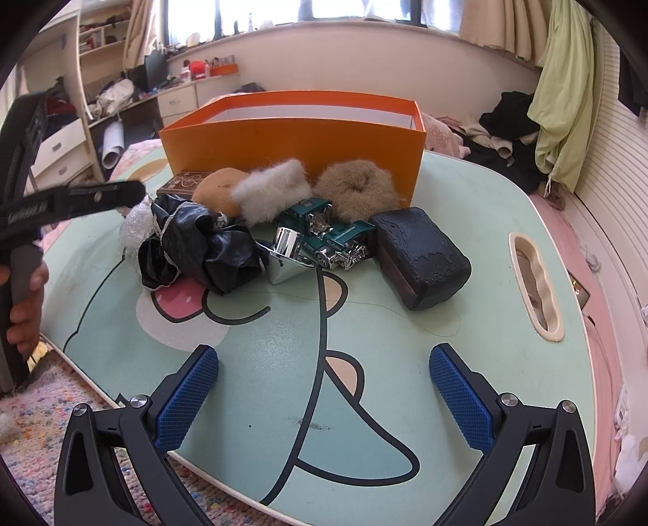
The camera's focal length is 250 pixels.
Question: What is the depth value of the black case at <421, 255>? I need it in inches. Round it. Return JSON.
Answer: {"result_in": 5}

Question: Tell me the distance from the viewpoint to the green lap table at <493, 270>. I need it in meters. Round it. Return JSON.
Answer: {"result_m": 0.15}

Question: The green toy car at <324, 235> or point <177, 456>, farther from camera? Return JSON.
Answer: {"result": "green toy car at <324, 235>"}

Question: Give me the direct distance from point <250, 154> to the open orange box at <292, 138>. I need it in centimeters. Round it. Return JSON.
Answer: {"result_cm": 4}

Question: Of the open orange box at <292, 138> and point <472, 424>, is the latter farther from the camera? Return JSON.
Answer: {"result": false}

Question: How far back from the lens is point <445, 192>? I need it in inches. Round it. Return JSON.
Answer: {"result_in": 8}

